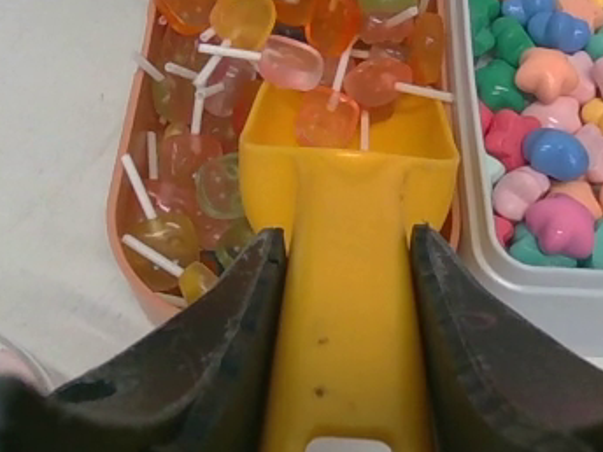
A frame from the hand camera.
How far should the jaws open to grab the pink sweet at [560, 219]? 21 millimetres
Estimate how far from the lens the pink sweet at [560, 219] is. 246 millimetres
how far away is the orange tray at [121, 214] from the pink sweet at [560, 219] 136 millimetres
